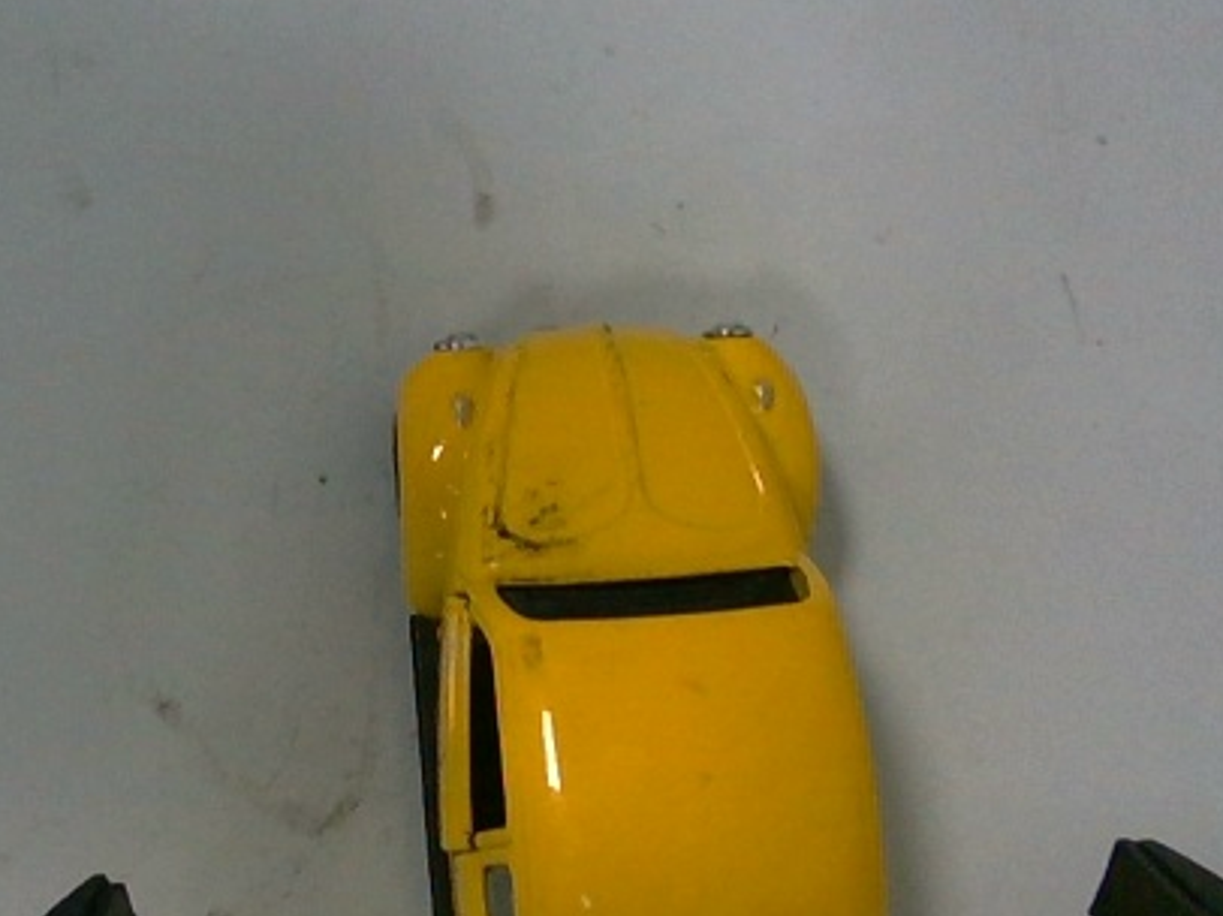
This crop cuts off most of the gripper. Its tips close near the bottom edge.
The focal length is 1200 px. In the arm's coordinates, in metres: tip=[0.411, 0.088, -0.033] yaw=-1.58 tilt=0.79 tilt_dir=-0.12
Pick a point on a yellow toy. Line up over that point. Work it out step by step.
Yellow toy: at (640, 715)
Going straight down, the gripper lands at: (564, 886)
Offset right in the image ≈ 0.006 m
Offset up in the image ≈ 0.015 m
Image right, in the arm's axes = (cos(yaw), sin(yaw)) = (cos(-1.58), sin(-1.58)) = (-0.009, -1.000)
Image up, in the arm's axes = (-sin(yaw), cos(yaw)) = (1.000, -0.009)
Move = offset right × image right + offset up × image up = 0.006 × (-0.009, -1.000) + 0.015 × (1.000, -0.009) = (0.015, -0.006) m
New position = tip + move = (0.411, 0.088) + (0.015, -0.006) = (0.426, 0.082) m
Length of the move = √(0.015² + (-0.006)²) = 0.016 m
Already lined up (within 0.02 m)? 0.016 < 0.02, so yes
